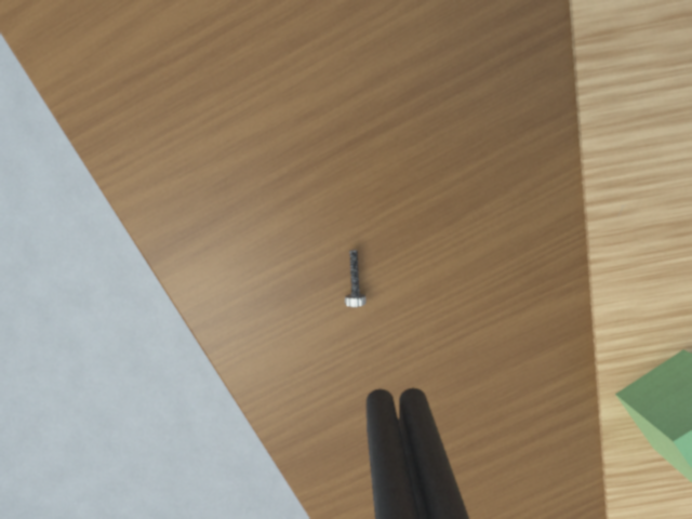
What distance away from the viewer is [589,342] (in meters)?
0.205

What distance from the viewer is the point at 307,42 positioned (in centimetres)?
17.9

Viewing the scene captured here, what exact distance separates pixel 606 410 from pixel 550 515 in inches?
2.54

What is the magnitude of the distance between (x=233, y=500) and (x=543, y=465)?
104.6 cm

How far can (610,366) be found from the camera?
0.206 m

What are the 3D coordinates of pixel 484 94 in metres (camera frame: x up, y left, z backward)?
(0.070, -0.059, -0.183)

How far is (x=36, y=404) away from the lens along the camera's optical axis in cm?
100.8

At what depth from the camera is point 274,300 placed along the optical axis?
0.200m

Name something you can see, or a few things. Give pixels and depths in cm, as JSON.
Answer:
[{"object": "bolt", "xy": [355, 282], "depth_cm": 19.2}]

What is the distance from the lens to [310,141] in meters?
0.186

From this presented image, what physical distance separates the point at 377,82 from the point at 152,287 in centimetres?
89.9

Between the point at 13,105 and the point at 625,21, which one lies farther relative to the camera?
the point at 13,105

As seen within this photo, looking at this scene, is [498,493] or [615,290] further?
[498,493]

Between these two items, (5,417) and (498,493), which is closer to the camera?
(498,493)

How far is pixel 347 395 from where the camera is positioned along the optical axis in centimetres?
21.0

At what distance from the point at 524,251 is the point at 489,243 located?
0.017 m

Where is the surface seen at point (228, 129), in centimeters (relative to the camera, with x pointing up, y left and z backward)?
(5.6, 5.0, -18.5)

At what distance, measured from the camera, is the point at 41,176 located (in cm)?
90.5
